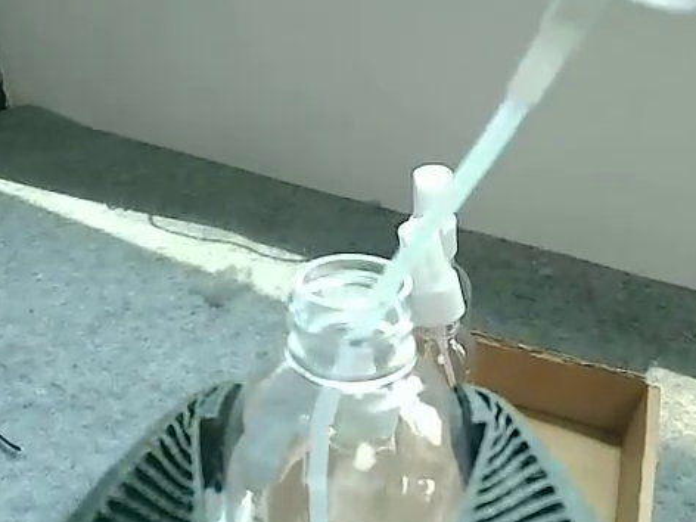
Estimate depth: the cardboard box at pixel x=594, y=412. [m] Digits only.
Answer: 0.353
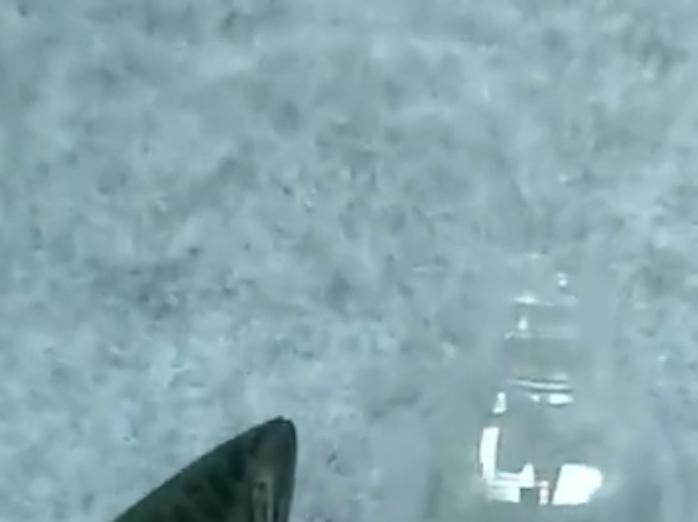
Estimate depth: the point at x=8, y=422. [m] Digits only.
Answer: 0.147
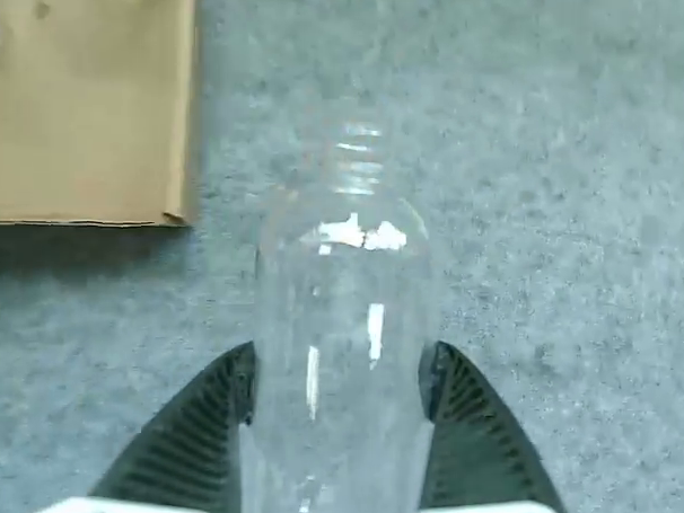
Estimate depth: the point at x=219, y=61. [m] Digits only.
Answer: 0.231
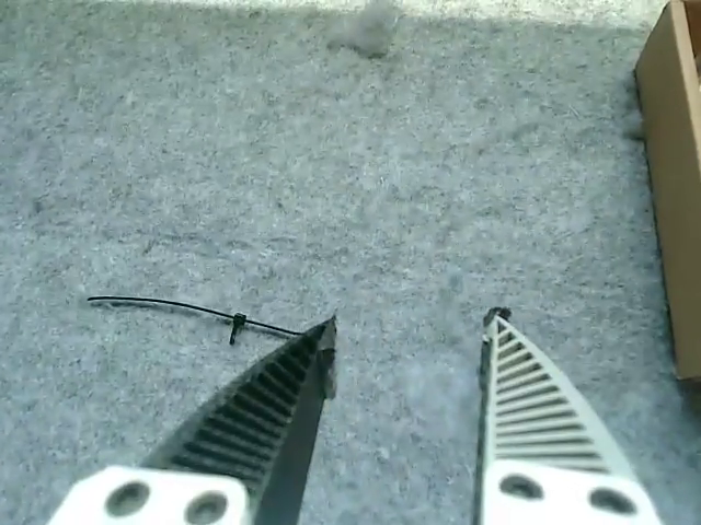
Estimate depth: the point at x=656, y=217. [m] Digits only.
Answer: 0.215
